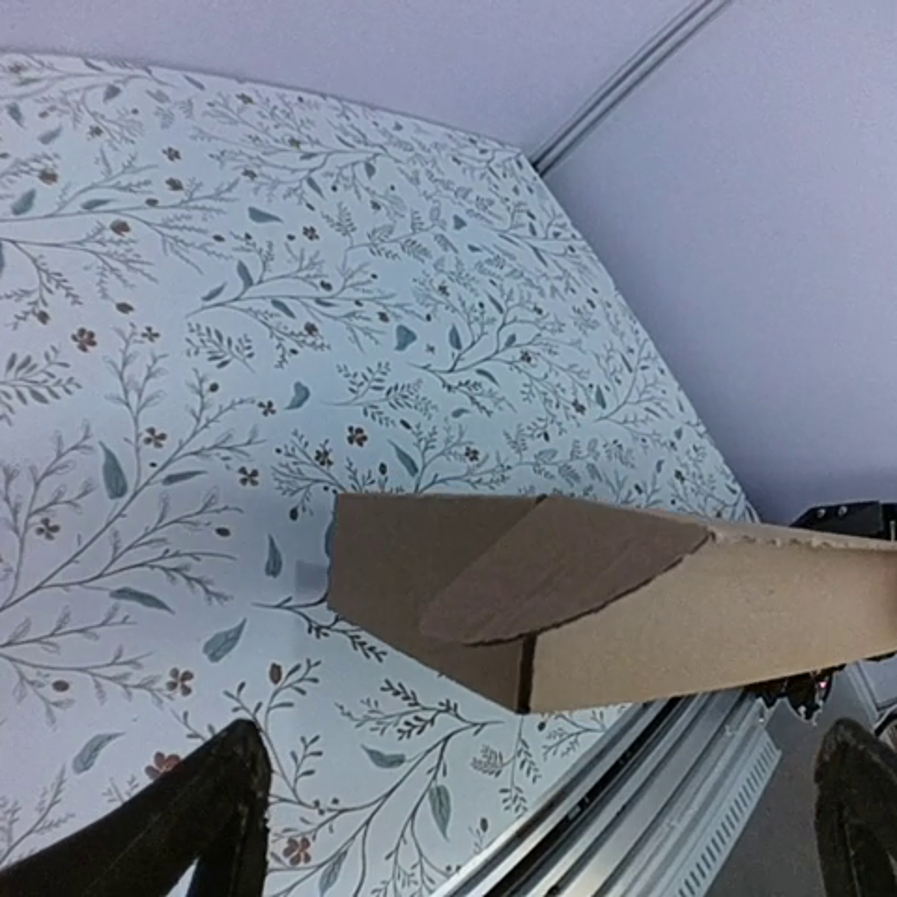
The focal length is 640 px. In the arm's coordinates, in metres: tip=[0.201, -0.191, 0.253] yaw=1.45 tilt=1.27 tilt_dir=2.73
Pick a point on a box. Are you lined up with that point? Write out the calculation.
Box: at (554, 602)
Going straight down, the gripper lands at: (183, 811)
Gap right in the picture ~ 0.022 m
Gap up in the picture ~ 0.046 m
Picture right, in the arm's axes = (cos(yaw), sin(yaw)) = (cos(1.45), sin(1.45)) = (0.121, 0.993)
Picture up, in the arm's axes = (-sin(yaw), cos(yaw)) = (-0.993, 0.121)
Move = gap right * picture right + gap up * picture up = 0.022 * (0.121, 0.993) + 0.046 * (-0.993, 0.121) = (-0.043, 0.027) m
Goal = tip + move = (0.201, -0.191) + (-0.043, 0.027) = (0.158, -0.164) m
Length of the move = sqrt((-0.043)**2 + 0.027**2) = 0.051 m
Lined up (within 0.02 m)? 0.051 >= 0.02, so no
